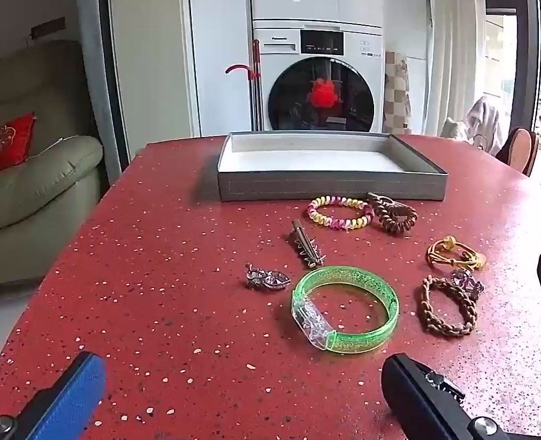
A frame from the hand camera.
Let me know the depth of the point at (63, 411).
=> approximately 6.7cm
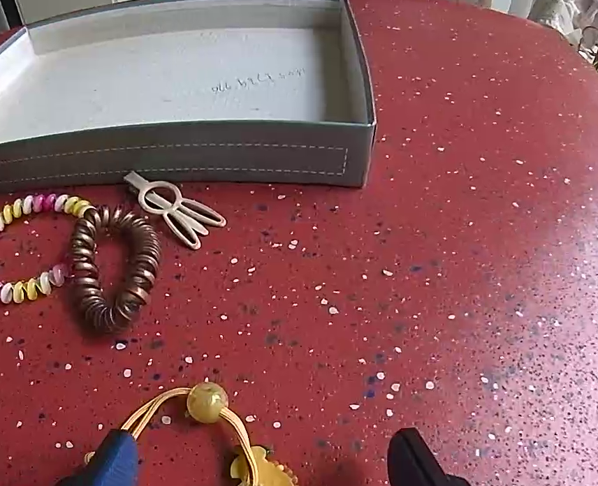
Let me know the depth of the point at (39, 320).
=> approximately 15.4cm
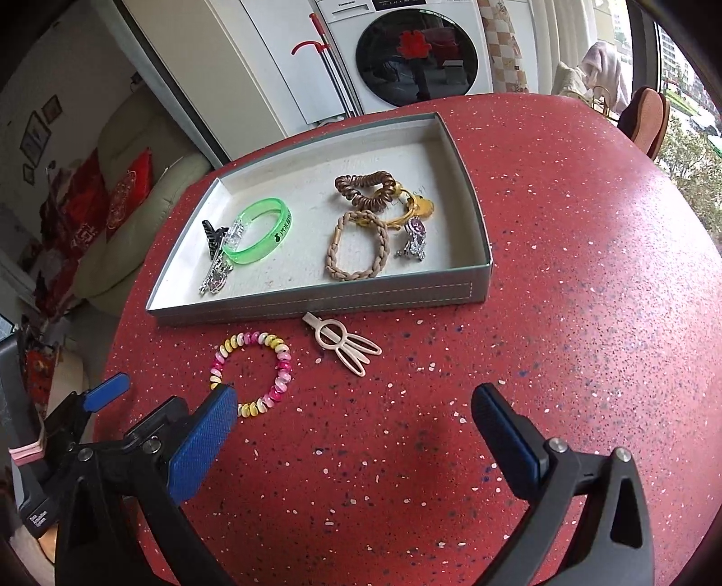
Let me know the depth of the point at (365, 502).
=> approximately 12.2cm
